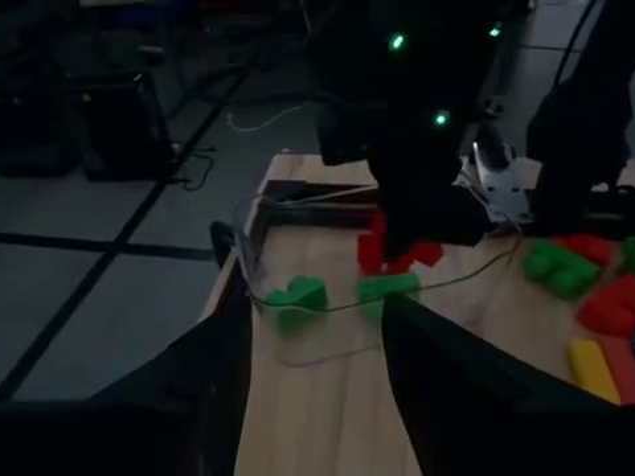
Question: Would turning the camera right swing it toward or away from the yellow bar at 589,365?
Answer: Toward.

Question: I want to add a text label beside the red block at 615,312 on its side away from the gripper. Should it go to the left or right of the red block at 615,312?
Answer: Right.

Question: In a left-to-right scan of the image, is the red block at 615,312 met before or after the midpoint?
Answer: After.

